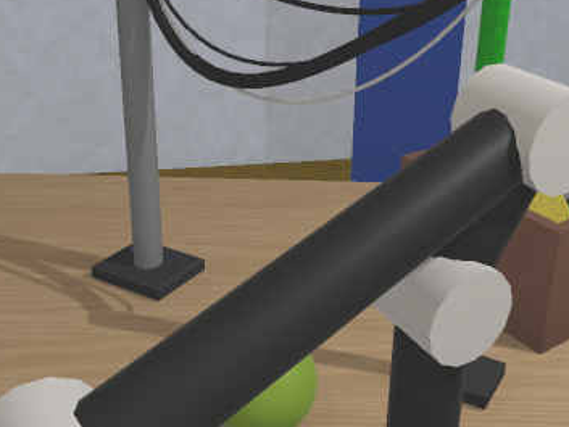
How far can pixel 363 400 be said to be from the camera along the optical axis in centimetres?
62.8

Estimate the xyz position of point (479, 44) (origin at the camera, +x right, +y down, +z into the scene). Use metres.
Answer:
(0.133, -0.116, 0.523)

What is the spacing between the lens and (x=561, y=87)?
1.256 ft

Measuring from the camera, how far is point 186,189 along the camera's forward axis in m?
0.988

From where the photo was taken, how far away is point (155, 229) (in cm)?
76.9

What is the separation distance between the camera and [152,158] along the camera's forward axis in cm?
73.8

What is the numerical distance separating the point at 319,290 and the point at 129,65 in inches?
16.56

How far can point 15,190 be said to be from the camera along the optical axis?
97.9 cm

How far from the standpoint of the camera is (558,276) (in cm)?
64.9

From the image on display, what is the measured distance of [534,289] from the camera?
66.6 centimetres

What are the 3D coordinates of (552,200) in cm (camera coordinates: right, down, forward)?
(26.7, -1.2, 76.4)

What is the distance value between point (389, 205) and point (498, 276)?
83mm

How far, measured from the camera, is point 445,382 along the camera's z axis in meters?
0.425

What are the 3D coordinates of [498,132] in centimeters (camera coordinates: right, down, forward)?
(10.6, -4.0, 38.0)
